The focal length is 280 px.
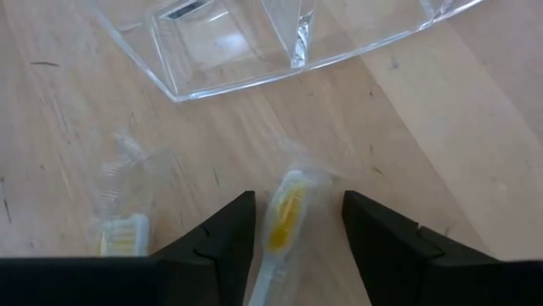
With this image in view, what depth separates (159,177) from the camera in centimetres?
11.2

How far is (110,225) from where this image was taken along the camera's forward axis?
10.2 cm

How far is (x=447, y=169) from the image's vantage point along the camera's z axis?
0.363ft

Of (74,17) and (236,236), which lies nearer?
(236,236)

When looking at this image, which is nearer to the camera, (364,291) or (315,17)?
(364,291)

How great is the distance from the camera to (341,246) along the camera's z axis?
0.346ft

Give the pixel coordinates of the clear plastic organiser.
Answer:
[254,43]

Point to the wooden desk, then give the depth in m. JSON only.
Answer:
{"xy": [442, 119], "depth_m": 0.115}

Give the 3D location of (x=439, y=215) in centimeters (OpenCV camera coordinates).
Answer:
(6.6, 2.4, 10.7)

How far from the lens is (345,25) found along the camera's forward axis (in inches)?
4.94

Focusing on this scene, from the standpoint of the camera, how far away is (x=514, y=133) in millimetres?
114

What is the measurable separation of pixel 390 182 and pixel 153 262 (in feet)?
0.321

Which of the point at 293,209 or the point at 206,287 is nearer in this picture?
the point at 206,287

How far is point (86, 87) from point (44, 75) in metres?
0.021

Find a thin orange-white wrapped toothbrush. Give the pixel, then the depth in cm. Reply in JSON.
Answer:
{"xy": [285, 223], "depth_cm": 10.7}

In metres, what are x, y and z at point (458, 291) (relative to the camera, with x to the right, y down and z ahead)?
(0.033, 0.025, 0.049)

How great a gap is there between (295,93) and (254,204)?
0.051 m

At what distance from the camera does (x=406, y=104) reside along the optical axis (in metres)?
0.117

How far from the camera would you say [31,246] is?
0.107 m

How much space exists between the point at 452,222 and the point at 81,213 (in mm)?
148
